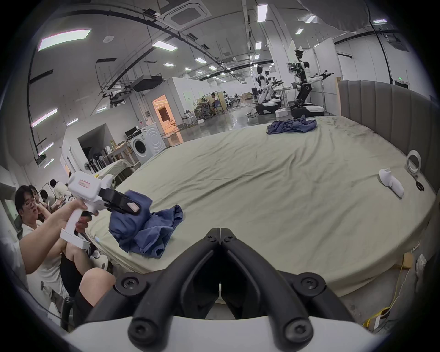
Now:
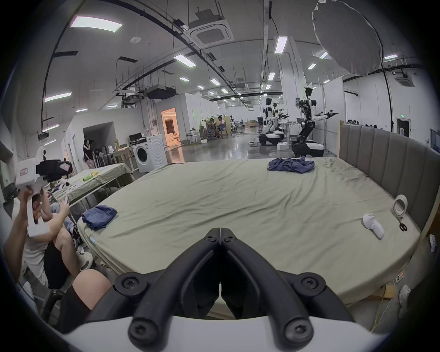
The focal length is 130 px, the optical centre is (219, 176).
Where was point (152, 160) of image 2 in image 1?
[151, 150]
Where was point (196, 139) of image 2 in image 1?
[192, 120]
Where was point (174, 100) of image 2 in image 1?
[162, 87]
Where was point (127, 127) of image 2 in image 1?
[122, 125]
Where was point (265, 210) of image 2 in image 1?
[268, 174]
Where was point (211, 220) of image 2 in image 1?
[209, 193]
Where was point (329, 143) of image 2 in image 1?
[329, 105]
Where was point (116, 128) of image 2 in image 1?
[110, 128]
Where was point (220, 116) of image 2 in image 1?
[213, 93]
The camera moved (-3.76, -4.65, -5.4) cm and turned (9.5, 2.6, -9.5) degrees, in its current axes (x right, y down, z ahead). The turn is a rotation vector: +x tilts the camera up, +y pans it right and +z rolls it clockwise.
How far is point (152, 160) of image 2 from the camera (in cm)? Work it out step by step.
Match in image 1: (151, 150)
Lens distortion: too large to triangulate
Depth by eye ~ 279.1 cm
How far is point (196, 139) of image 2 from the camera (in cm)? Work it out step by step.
Match in image 1: (192, 120)
Lens distortion: small
Without the rotation = (192, 120) rotated by (-9.5, -2.6, 9.5) degrees = (195, 140)
Shift in x = 195 - 196 = -1 px, too small to triangulate
Depth by eye ~ 672.6 cm
